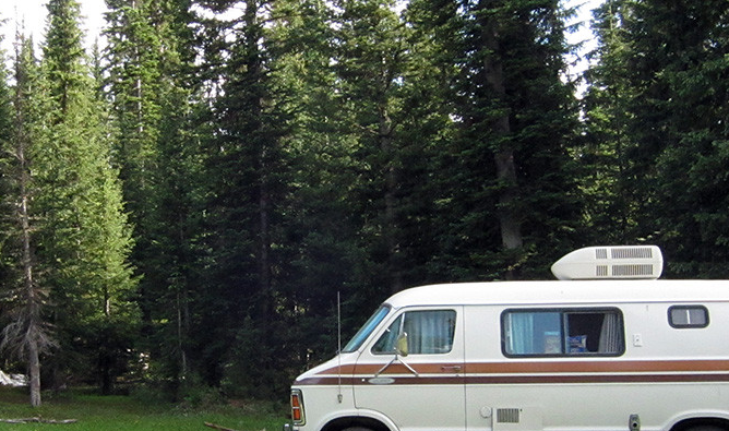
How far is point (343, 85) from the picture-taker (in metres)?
30.9

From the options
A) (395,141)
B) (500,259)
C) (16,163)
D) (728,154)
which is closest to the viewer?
(728,154)

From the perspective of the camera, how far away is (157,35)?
2097 inches

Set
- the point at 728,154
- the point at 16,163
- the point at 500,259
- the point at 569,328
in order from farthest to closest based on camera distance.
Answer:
the point at 16,163 → the point at 500,259 → the point at 728,154 → the point at 569,328

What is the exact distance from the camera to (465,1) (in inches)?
915

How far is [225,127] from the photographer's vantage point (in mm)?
32206

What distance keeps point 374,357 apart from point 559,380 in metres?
2.25

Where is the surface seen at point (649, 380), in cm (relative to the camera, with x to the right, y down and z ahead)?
(341, 197, 993)

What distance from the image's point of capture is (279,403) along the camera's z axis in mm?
28772

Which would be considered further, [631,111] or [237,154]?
[237,154]

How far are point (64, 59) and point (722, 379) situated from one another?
43061 millimetres

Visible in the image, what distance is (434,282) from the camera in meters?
24.2

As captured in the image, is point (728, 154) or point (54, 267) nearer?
point (728, 154)

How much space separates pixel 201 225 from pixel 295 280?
4.91 metres

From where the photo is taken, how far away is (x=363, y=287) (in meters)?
27.2

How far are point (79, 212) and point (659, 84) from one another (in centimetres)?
2522

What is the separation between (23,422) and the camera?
26176 millimetres

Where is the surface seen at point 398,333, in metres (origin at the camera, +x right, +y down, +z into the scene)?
(0.42, 1.45, 10.43)

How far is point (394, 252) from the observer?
27.2m

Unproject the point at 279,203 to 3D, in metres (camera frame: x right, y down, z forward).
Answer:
(-3.15, -0.44, 32.26)

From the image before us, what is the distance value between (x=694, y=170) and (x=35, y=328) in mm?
25404

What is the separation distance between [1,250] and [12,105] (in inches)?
228

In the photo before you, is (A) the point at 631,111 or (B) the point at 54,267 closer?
(A) the point at 631,111
